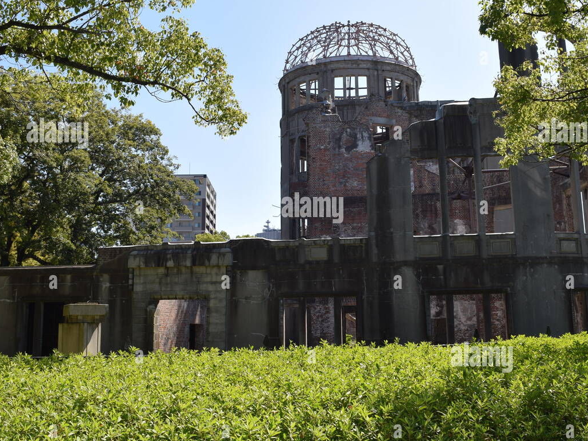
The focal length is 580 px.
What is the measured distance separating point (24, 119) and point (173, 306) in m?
11.3

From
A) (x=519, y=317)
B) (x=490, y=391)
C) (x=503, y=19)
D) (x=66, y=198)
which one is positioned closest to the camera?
(x=490, y=391)

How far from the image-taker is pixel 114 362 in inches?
344

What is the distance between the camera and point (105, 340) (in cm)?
1987

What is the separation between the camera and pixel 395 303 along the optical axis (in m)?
18.5

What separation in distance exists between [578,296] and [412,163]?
13.0 metres

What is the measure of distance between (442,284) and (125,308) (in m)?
10.7

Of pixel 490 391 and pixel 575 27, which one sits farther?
pixel 575 27

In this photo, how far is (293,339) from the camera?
3467cm

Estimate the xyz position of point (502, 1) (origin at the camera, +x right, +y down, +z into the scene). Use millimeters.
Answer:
(4267, -4473, 11875)

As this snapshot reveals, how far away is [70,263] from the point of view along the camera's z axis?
95.6ft

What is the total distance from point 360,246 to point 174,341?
535 inches

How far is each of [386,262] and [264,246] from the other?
13.4 ft

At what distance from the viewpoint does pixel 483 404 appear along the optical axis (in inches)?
194

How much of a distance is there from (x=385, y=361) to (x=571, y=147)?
28.2ft

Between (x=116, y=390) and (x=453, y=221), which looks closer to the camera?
(x=116, y=390)

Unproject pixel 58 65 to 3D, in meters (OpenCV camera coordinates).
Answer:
(-5.63, -3.72, 14.25)

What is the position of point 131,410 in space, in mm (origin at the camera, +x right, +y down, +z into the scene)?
(-1448, 1691, 5192)

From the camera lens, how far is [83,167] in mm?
30040

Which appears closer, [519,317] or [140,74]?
[140,74]

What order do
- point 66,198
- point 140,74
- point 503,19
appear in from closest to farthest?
point 503,19 → point 140,74 → point 66,198

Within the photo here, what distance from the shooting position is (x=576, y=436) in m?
4.47

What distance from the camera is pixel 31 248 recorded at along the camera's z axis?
95.5 ft
